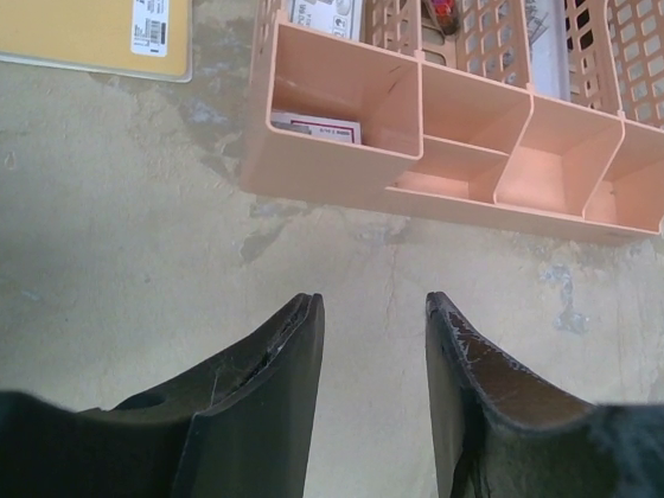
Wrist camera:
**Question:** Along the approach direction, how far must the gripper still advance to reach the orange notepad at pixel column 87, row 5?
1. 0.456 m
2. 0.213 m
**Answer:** 2

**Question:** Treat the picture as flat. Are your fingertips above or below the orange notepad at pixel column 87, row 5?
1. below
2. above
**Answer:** 1

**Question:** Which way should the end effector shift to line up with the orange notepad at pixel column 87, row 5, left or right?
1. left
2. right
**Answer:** 1

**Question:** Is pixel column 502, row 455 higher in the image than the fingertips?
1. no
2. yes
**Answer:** 1

